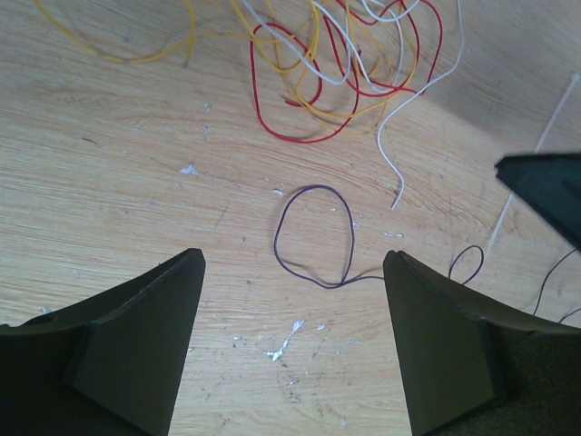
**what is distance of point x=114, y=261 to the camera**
0.224 m

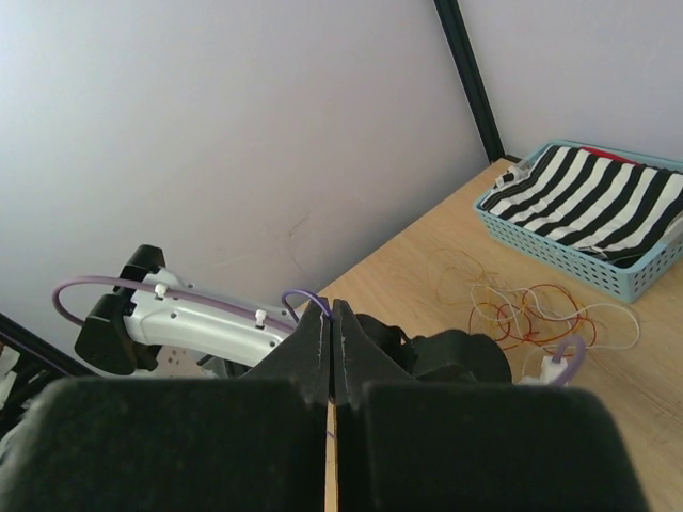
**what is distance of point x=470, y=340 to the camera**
0.355 m

